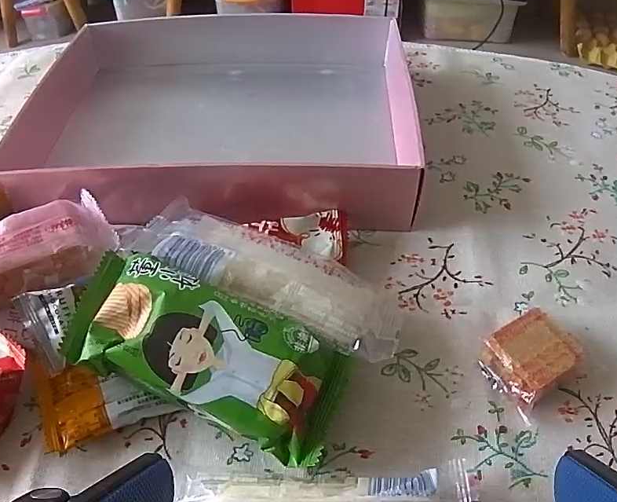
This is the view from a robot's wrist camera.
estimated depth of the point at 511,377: 24 cm
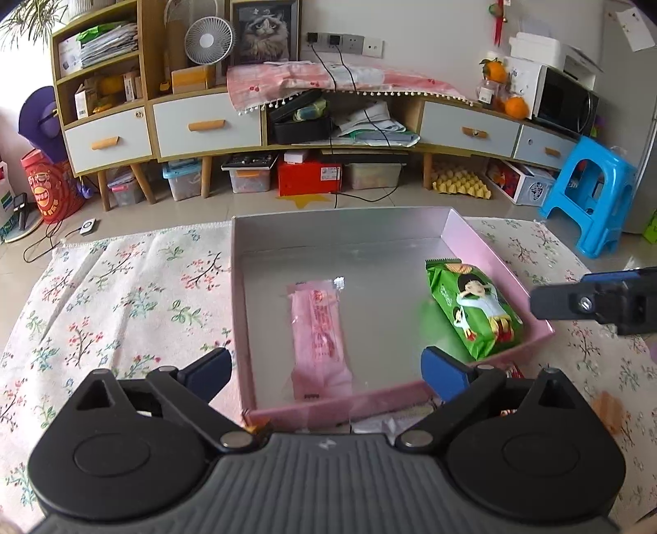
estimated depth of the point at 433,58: 100 cm
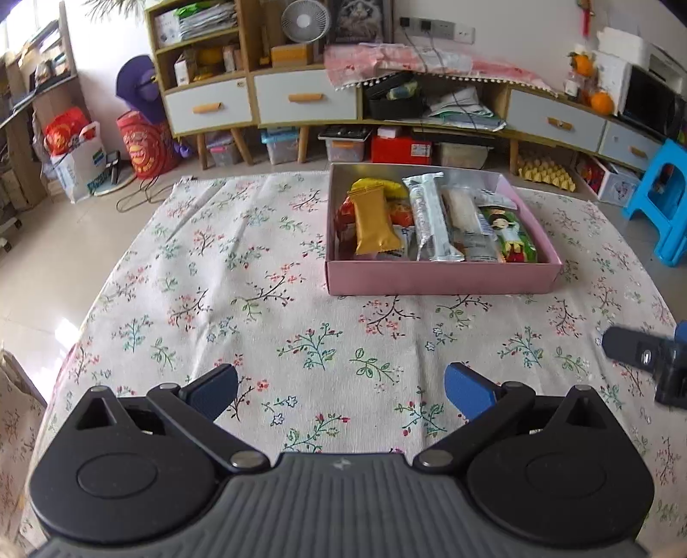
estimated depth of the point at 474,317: 29 cm
